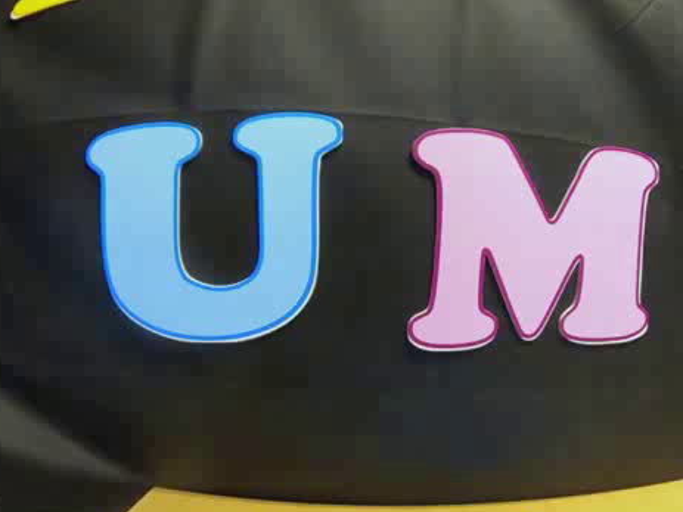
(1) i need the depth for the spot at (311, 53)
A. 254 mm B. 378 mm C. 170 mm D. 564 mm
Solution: D.
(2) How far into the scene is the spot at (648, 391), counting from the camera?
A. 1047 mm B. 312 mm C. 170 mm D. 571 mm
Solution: D.
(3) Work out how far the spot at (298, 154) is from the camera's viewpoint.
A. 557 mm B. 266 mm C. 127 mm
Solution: A.
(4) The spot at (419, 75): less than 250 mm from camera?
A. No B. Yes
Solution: A.
